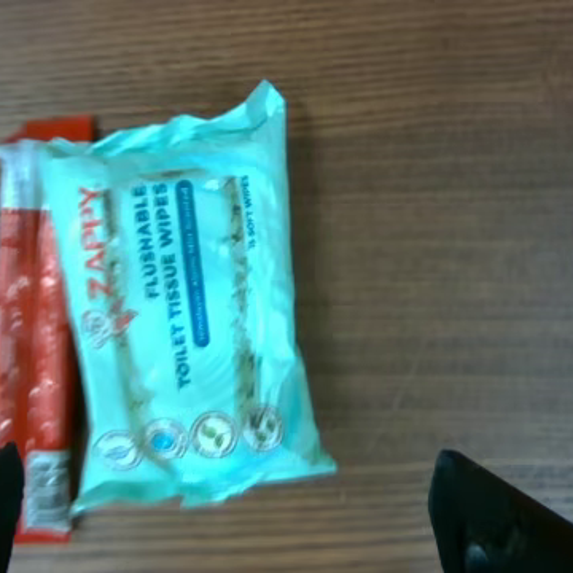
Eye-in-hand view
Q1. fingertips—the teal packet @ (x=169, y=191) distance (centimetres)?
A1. Close to 8.3 centimeters.

